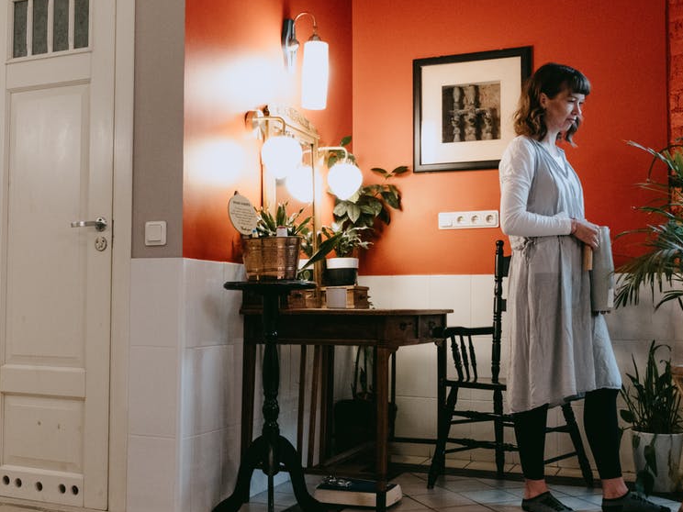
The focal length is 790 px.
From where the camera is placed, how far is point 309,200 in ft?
13.9

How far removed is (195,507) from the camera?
116 inches

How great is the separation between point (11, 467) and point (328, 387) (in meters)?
1.60

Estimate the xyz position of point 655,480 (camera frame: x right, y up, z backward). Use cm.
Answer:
(134, -96, -353)

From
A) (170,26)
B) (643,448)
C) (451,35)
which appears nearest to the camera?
(170,26)

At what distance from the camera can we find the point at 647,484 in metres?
3.51

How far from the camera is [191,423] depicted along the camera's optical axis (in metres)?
2.94

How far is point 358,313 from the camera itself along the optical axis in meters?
3.10

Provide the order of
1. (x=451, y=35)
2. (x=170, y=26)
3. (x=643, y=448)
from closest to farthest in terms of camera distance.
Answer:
(x=170, y=26), (x=643, y=448), (x=451, y=35)

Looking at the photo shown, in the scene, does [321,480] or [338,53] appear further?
[338,53]

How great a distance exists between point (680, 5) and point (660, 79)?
14.3 inches

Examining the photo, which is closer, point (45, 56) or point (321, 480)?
point (45, 56)

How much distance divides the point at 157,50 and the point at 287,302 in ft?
3.78

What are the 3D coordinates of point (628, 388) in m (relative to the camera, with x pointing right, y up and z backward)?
(1.39, -0.65, -3.99)

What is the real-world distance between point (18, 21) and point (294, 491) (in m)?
2.25

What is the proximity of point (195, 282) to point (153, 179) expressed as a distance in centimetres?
42

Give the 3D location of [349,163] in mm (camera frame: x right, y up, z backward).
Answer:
(39, 493, -4273)

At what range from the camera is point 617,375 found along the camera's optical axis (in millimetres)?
3053

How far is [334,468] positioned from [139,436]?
3.61ft

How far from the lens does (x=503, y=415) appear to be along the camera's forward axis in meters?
3.77

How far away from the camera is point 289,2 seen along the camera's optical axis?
404cm

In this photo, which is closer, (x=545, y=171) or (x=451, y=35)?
(x=545, y=171)

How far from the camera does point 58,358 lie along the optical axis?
10.1 ft
